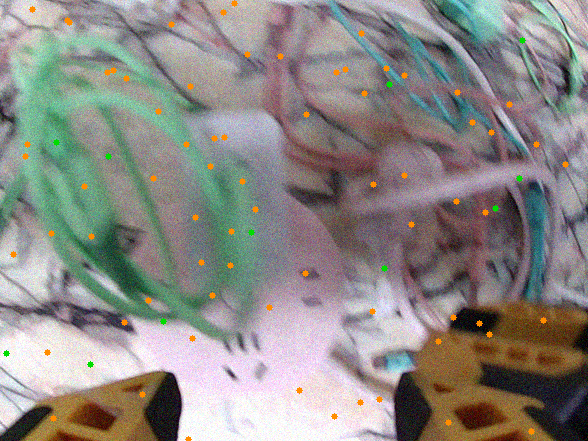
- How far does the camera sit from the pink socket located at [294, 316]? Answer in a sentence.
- The pink socket located at [294, 316] has a depth from the camera of 16.8 cm.
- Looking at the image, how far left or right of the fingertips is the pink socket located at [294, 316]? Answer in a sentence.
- For the fingers to line up with the pink socket located at [294, 316], the hand should shift 0.9 cm right.
